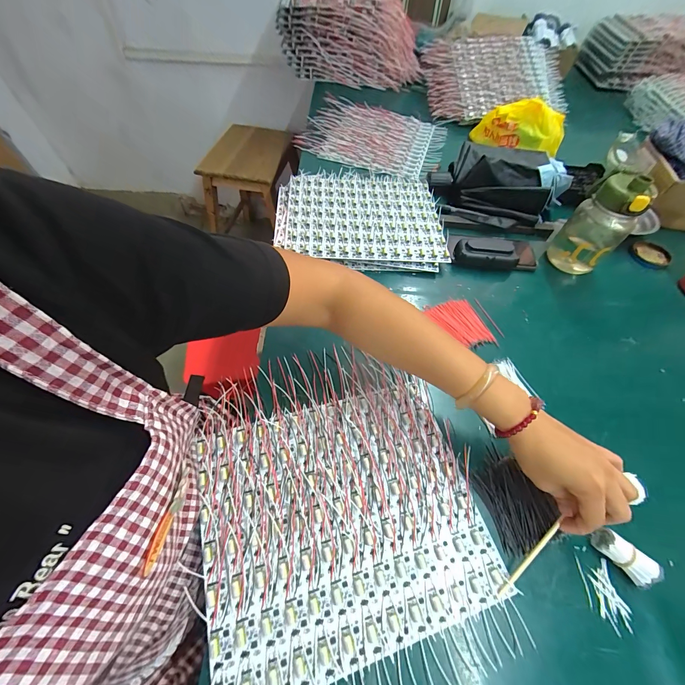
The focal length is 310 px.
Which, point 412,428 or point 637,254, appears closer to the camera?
point 412,428

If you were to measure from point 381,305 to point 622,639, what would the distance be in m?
0.397

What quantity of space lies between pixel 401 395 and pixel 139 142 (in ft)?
5.183

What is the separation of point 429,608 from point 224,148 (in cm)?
154.8

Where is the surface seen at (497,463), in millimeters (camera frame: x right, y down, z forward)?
(189, 147, 371)

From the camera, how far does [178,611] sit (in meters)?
0.319

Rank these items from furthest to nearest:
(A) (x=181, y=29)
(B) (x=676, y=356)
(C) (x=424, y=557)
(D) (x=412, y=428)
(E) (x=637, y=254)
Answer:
(A) (x=181, y=29), (E) (x=637, y=254), (B) (x=676, y=356), (D) (x=412, y=428), (C) (x=424, y=557)

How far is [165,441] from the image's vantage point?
0.221 metres

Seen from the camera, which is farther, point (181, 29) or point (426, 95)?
point (181, 29)

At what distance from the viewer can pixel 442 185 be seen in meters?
0.647

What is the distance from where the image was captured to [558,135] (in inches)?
26.43

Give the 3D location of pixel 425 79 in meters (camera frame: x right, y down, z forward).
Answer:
(0.241, -0.764, 0.887)

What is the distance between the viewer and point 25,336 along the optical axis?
0.497 ft

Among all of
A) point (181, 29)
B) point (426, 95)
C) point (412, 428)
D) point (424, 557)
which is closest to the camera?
point (424, 557)

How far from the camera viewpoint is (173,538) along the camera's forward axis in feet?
0.864

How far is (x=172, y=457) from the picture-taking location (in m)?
0.231

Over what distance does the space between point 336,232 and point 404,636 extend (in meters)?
0.544

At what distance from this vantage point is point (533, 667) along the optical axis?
27.7cm

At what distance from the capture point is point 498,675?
0.898ft

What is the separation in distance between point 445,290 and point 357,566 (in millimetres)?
419

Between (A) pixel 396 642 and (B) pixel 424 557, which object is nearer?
(A) pixel 396 642

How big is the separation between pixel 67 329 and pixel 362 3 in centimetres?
110.2

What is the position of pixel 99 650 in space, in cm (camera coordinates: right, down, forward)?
(-15.7, 19.9, 19.7)
